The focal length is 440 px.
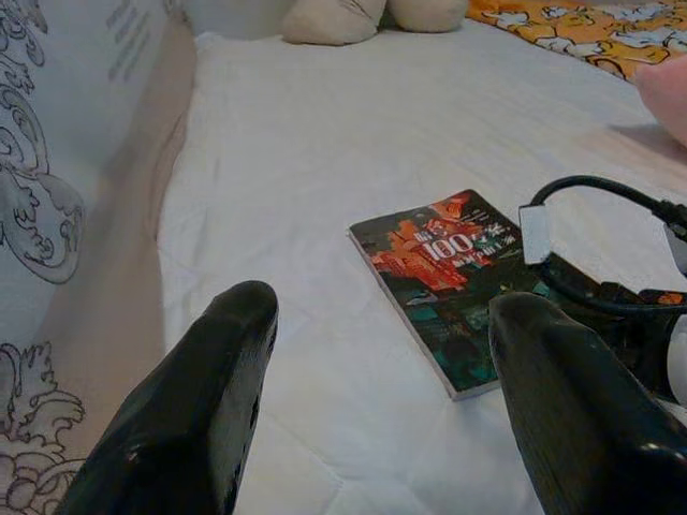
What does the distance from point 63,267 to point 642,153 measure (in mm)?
666

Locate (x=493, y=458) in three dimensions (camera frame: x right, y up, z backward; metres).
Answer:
(0.093, -0.128, -0.279)

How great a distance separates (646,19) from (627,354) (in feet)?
4.28

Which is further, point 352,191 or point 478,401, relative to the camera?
point 352,191

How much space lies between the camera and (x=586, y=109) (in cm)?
71.2

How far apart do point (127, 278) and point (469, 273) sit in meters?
0.29

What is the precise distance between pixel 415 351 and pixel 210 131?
0.50 metres

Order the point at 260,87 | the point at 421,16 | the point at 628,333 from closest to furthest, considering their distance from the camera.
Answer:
the point at 628,333
the point at 260,87
the point at 421,16

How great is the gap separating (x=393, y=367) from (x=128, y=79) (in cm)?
51.3

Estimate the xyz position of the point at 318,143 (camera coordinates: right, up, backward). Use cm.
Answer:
(-4.2, 16.4, -62.9)

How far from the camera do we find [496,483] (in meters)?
0.27

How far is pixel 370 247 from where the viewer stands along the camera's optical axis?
0.42 meters

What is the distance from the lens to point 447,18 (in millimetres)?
1104

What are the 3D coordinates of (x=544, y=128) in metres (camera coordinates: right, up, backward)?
(0.297, 0.196, -0.660)

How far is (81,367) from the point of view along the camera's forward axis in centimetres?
26.7

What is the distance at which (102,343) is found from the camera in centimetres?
29.4

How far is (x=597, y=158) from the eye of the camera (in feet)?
1.90

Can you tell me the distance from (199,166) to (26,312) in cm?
36.9

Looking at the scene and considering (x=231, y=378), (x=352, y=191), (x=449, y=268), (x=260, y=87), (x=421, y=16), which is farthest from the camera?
(x=421, y=16)

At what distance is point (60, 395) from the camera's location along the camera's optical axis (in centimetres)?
24.3

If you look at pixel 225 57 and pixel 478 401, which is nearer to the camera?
pixel 478 401

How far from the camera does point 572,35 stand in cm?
103.0
